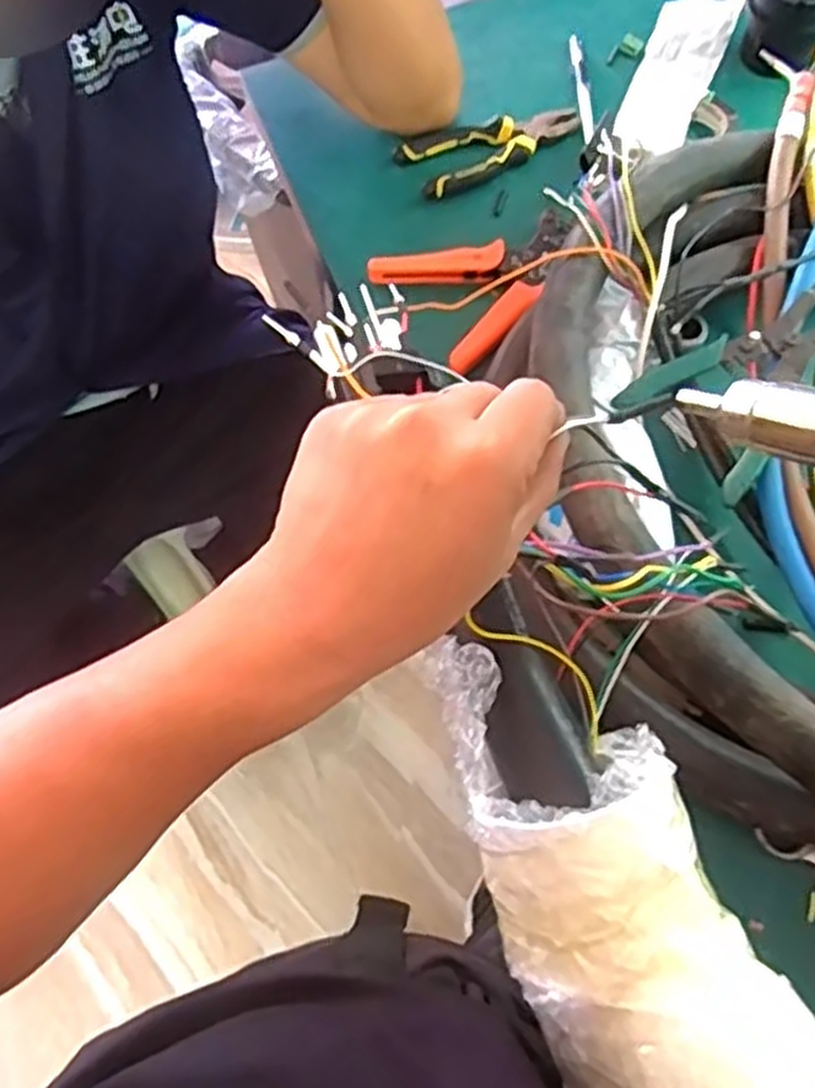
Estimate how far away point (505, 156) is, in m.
0.760
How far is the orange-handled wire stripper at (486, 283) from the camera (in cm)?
70.2
